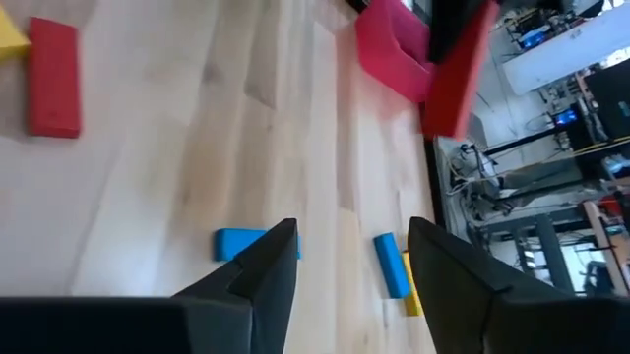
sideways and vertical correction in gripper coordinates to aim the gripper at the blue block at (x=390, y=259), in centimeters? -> 7 right and 17 down
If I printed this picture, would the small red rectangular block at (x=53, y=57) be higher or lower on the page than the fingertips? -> higher
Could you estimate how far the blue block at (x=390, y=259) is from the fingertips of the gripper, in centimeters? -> 29
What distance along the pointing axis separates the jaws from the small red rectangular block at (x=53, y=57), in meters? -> 0.12
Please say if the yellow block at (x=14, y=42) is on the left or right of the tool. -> left
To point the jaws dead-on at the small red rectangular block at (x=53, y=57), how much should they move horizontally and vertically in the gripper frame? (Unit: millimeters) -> 178 left and 57 up
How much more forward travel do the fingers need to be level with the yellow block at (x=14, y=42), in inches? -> 4
